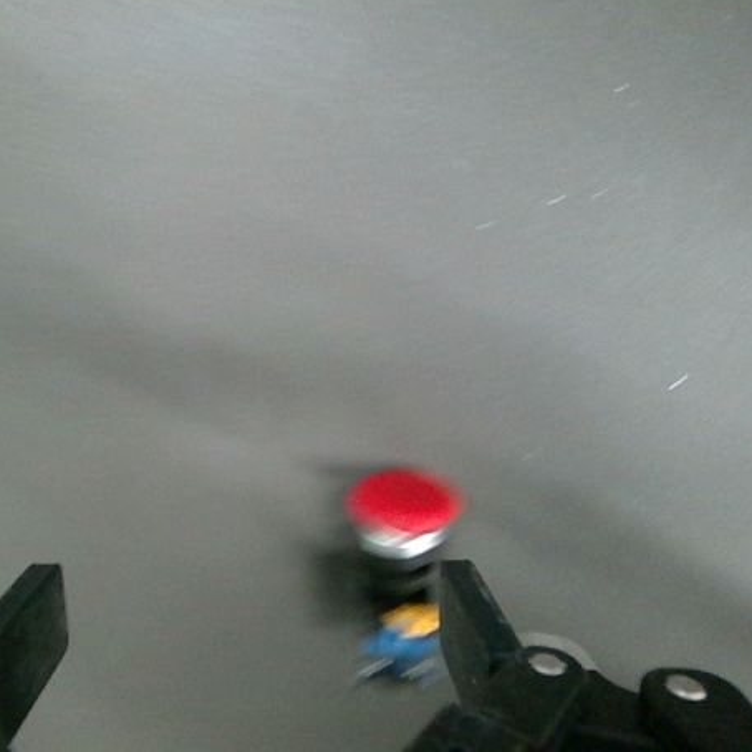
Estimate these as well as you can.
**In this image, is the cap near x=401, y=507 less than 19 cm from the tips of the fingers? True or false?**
true

